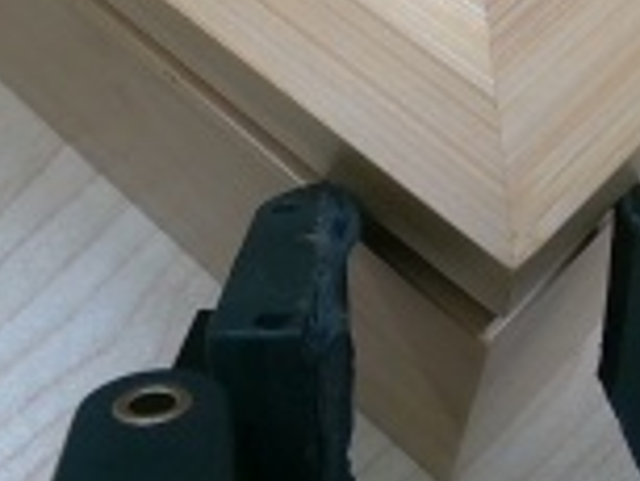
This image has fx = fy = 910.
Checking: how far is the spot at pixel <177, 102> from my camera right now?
5.0in

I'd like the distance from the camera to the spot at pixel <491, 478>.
6.4in

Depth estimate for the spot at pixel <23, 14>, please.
6.5in

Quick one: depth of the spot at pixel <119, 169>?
7.2in

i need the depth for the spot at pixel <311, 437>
3.1in

